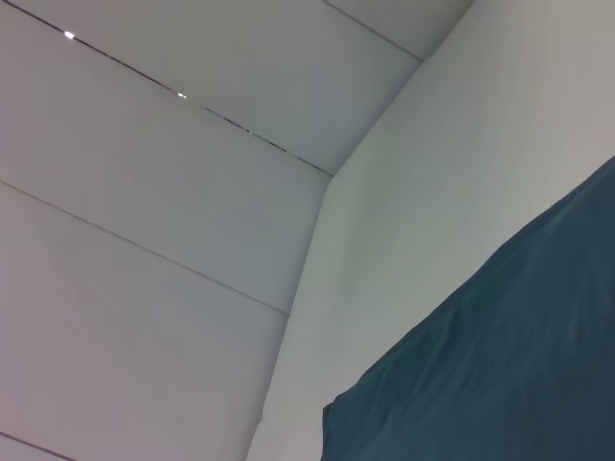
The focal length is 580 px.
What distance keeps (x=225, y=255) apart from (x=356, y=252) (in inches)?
13.29

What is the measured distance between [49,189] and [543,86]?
0.858 m

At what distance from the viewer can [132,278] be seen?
105.6cm

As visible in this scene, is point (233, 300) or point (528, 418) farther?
point (233, 300)

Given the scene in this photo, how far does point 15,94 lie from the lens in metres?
1.108

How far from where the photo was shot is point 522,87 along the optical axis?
628 millimetres

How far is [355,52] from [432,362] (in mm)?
698

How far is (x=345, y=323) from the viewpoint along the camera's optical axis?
2.670ft

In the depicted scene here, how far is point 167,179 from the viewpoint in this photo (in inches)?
46.00

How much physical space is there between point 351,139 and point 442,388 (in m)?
0.808

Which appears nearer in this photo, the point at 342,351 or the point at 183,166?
the point at 342,351

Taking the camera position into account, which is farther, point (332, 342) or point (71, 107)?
point (71, 107)

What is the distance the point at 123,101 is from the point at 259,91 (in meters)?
0.278

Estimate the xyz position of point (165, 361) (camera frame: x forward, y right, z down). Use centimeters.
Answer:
(100.6, -25.4, 22.2)

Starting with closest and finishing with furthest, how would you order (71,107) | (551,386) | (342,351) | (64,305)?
(551,386) < (342,351) < (64,305) < (71,107)

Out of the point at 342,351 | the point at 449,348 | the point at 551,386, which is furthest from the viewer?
the point at 342,351

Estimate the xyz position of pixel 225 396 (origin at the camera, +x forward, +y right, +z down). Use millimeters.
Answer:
(1017, -153, 285)

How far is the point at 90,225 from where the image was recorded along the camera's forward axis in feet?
3.514

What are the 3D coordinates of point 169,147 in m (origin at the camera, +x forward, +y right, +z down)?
(1.196, -0.295, -0.175)

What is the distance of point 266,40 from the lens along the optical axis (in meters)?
1.093

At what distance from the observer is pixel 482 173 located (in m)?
0.619

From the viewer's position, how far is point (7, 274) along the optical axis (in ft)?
3.191

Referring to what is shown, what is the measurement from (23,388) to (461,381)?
714mm
